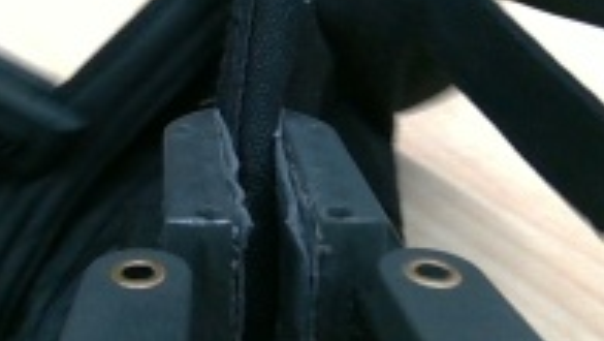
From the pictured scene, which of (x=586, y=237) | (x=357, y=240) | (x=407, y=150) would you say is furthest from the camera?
(x=407, y=150)

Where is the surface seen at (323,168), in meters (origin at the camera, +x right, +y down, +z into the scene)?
(0.002, 0.000, 0.091)

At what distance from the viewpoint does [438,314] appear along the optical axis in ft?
0.224

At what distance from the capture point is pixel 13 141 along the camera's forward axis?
0.629 ft

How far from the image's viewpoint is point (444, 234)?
0.235 m

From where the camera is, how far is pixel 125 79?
0.690 feet

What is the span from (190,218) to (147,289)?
1.3cm

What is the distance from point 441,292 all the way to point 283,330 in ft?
0.088

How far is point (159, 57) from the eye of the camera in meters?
0.213

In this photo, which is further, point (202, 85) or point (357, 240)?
point (202, 85)

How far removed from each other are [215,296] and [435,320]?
26 mm

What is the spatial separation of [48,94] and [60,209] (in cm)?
3.9

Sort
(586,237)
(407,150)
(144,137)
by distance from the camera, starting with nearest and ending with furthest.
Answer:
(144,137) < (586,237) < (407,150)

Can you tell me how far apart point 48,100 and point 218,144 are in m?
0.118

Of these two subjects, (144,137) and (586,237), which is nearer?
(144,137)

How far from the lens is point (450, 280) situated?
7.5 cm

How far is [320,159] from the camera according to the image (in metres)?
0.094

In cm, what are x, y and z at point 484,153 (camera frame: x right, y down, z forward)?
(6.6, -0.7, 26.4)

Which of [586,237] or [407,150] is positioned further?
[407,150]

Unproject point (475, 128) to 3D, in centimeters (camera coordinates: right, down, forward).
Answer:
(6.5, -1.7, 27.2)

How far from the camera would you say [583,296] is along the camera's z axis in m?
0.224

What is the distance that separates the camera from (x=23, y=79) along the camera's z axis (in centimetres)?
20.0

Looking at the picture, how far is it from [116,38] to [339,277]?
0.529 ft
